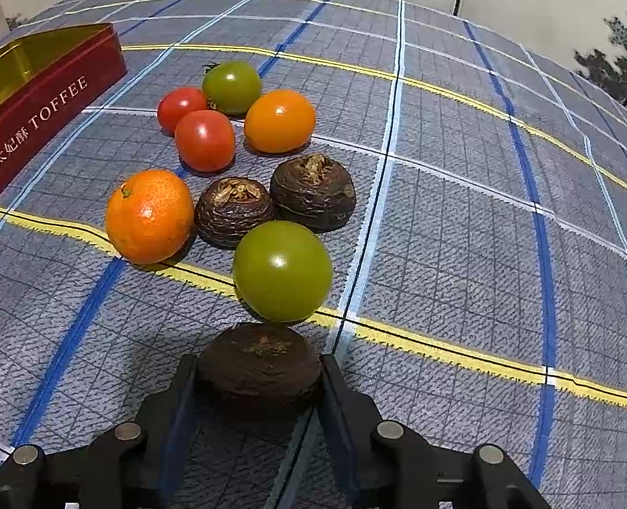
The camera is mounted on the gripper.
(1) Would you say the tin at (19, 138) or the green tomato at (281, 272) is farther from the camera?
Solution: the tin
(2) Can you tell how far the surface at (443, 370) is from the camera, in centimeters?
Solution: 13.1 centimeters
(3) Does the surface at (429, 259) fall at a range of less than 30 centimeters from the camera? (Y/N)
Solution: Y
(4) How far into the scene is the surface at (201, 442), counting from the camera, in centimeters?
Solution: 10.6 centimeters
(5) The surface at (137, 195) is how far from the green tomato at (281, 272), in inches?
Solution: 2.6 inches
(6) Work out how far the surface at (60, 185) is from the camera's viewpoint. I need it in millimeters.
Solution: 166 millimeters
